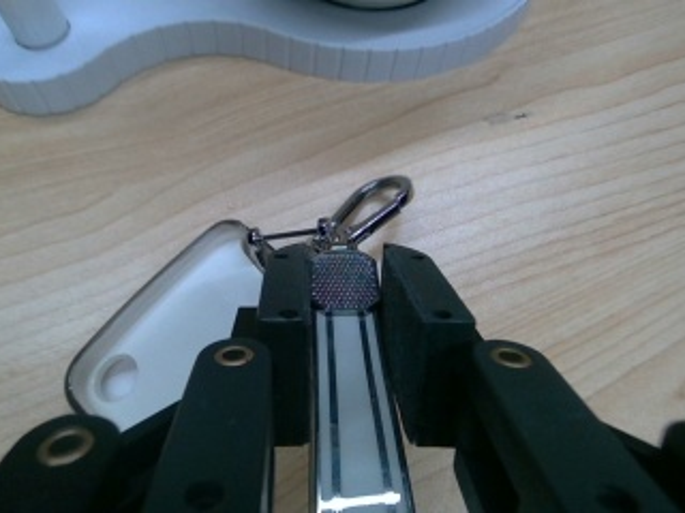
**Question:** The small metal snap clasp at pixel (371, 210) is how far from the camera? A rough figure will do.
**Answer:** about 16 centimeters

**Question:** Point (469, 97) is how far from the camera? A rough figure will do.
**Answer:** about 19 centimeters

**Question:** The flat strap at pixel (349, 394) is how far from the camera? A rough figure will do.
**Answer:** about 8 centimeters

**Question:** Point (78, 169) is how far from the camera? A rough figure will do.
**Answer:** about 16 centimeters

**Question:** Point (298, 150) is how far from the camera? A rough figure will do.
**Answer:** about 17 centimeters

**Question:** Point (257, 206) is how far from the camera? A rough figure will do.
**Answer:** about 16 centimeters

